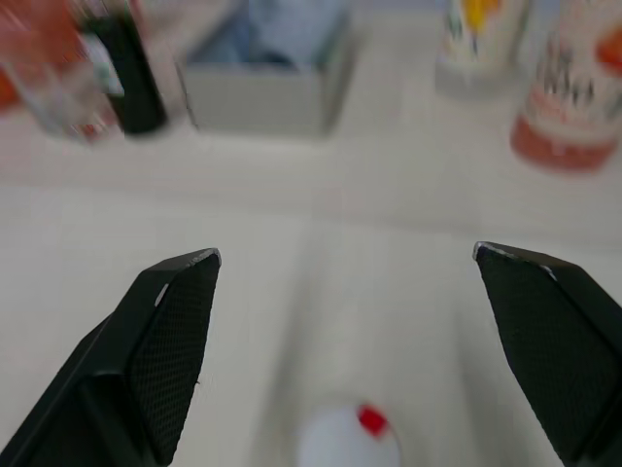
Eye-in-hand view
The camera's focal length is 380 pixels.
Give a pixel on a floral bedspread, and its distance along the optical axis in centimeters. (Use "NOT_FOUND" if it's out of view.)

NOT_FOUND

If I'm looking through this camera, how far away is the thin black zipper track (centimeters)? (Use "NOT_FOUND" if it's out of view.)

NOT_FOUND

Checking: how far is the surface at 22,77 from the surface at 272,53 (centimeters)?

18.1 cm

